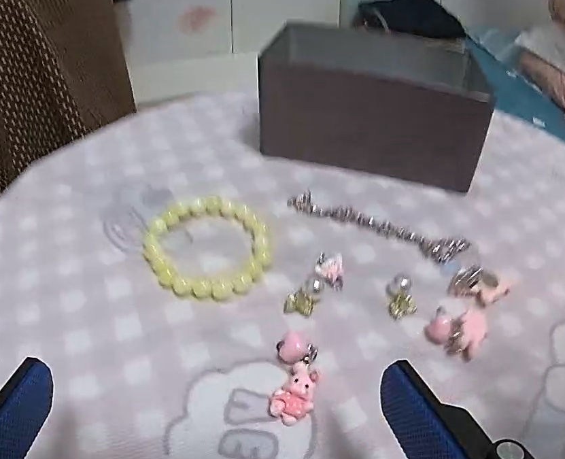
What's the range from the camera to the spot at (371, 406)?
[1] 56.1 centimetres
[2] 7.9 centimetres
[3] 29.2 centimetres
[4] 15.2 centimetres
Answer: 4
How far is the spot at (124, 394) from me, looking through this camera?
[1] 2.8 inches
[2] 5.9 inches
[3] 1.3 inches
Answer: 2
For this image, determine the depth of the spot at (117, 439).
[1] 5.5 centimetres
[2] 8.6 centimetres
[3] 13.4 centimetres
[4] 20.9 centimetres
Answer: 3
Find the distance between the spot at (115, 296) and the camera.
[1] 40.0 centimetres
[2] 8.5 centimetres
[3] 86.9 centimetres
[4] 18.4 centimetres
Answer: 4
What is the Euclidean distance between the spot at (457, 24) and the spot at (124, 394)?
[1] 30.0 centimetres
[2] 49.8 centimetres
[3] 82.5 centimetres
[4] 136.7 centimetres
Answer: 4
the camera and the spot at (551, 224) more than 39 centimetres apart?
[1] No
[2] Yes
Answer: 1
